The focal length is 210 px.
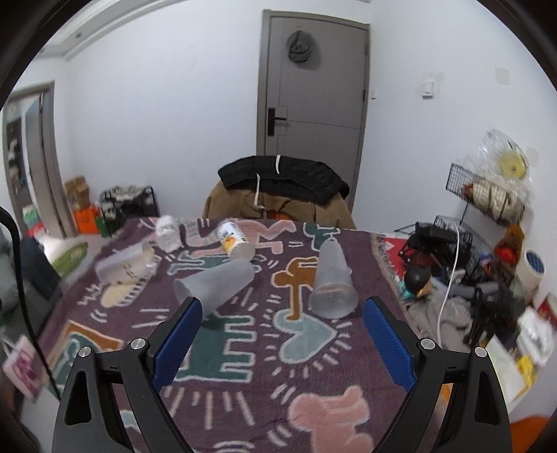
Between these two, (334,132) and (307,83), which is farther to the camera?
(334,132)

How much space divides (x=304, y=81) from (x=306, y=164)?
1122 millimetres

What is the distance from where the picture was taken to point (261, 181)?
78.1 cm

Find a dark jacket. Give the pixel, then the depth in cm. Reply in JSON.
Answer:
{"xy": [282, 179], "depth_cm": 77.1}

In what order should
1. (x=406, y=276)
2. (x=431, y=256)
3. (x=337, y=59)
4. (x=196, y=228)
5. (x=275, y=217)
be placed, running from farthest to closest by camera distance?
(x=337, y=59) > (x=275, y=217) > (x=196, y=228) > (x=431, y=256) > (x=406, y=276)

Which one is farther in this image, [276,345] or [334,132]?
[334,132]

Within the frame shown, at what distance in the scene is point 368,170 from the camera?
1.545 meters

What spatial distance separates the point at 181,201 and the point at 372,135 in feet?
5.818

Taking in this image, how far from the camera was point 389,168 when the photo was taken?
1.203 metres

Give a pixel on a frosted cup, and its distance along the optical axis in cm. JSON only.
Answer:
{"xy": [332, 280], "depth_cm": 34.9}

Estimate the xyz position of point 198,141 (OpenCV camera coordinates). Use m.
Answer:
(-0.704, -0.830, 1.583)

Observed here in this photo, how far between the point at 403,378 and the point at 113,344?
0.436 meters

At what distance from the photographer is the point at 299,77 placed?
132.0 cm

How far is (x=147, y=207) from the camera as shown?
1.723 m

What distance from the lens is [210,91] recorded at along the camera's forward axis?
135.9 cm

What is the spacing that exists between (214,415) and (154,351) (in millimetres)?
250

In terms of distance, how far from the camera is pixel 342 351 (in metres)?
0.312

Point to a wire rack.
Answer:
(463, 254)

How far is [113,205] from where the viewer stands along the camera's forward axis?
1677 mm

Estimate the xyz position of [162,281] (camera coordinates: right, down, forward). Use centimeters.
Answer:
(-27.1, 9.5, 42.7)
